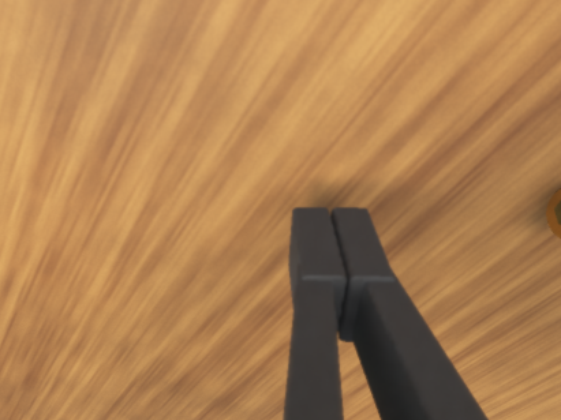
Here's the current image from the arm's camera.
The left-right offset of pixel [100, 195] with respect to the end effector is 7.8 centimetres left.
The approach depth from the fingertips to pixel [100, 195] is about 1.6 centimetres.
